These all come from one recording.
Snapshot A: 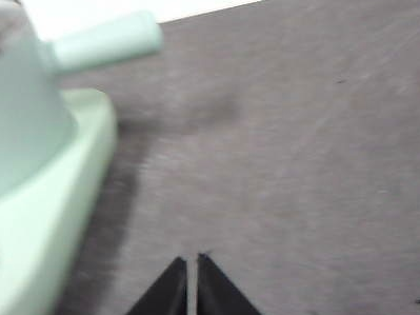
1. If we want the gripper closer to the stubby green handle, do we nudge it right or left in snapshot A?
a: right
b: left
b: left
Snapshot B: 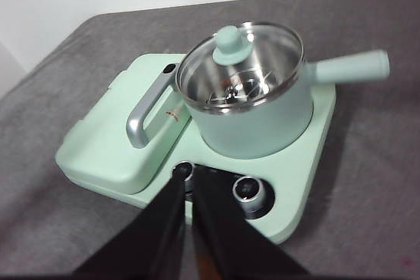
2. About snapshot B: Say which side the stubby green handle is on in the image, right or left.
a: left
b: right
b: right
